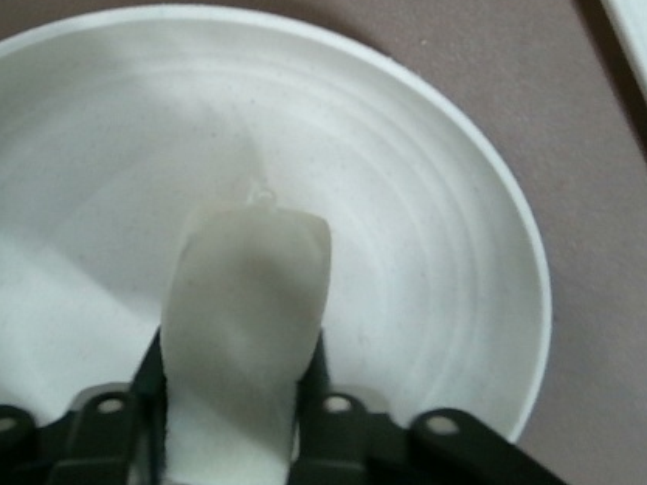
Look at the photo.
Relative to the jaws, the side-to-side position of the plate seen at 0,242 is 0.067 m to the left.
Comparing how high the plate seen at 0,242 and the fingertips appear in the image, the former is higher.
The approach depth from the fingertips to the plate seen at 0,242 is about 0.007 m.
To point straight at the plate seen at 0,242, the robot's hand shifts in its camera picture up.
